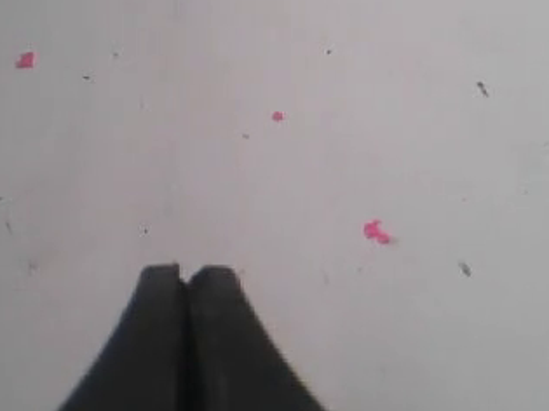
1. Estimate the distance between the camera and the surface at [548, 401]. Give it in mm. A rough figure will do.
245
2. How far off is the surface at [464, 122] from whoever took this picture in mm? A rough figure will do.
300
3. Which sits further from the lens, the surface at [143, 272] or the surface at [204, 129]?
surface at [204, 129]
